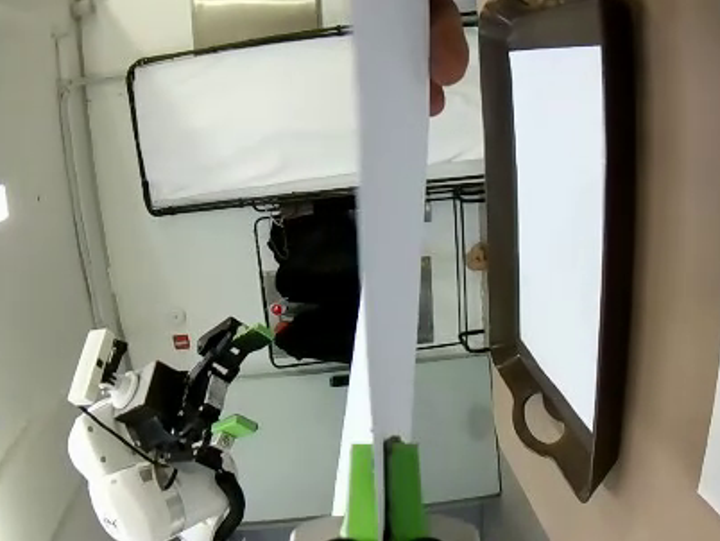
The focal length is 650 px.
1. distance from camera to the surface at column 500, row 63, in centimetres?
Roughly 60.7 cm.
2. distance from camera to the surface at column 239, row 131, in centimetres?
Roughly 397.2 cm.
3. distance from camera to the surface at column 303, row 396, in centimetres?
Roughly 483.1 cm.
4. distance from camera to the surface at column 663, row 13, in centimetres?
Roughly 32.1 cm.
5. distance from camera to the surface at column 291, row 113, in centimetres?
Roughly 391.0 cm.
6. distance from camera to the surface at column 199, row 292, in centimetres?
Roughly 446.8 cm.
